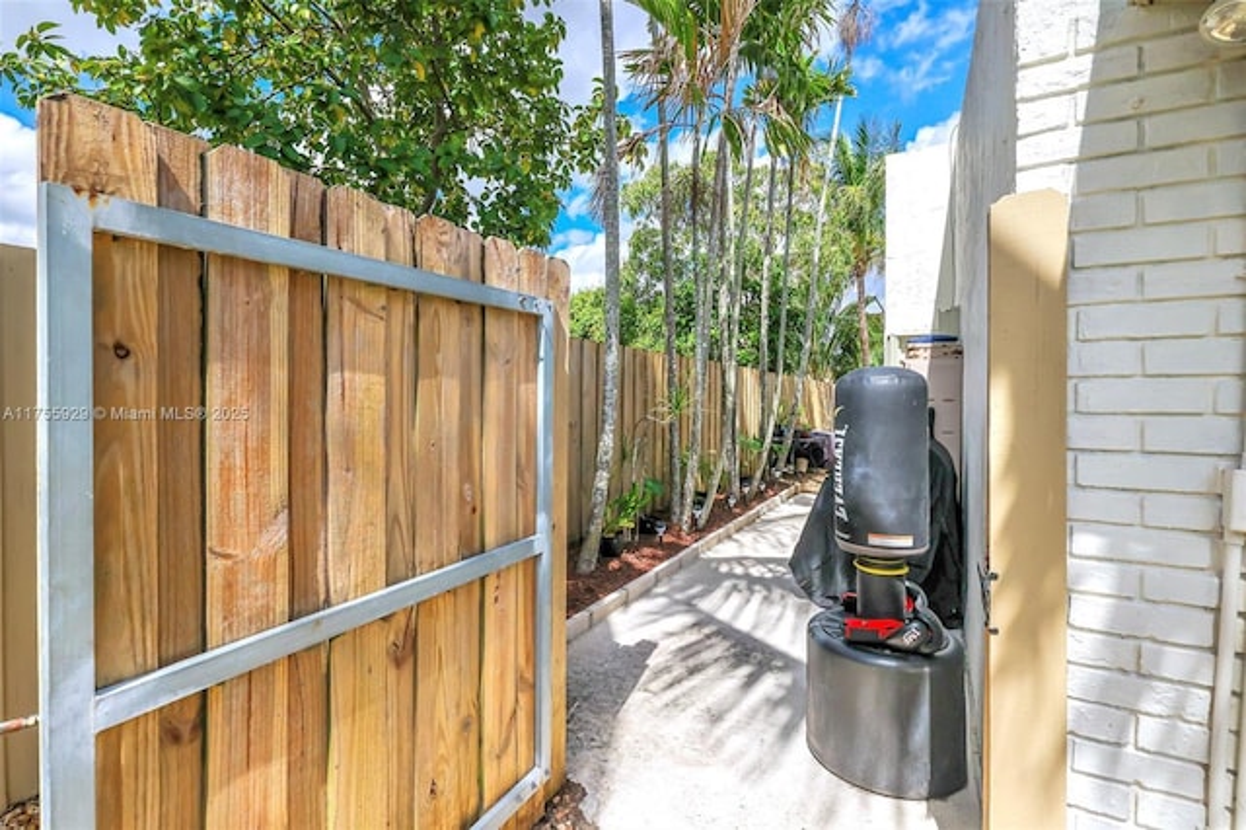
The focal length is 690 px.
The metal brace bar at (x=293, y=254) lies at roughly 154.2 cm from the camera.
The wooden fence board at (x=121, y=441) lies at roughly 128.9 cm from the camera.
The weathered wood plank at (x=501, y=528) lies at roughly 222.2 cm from the camera.
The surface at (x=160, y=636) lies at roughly 134.9 cm from the camera.
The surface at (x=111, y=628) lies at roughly 127.8 cm from the camera.
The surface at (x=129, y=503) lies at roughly 129.7 cm from the camera.
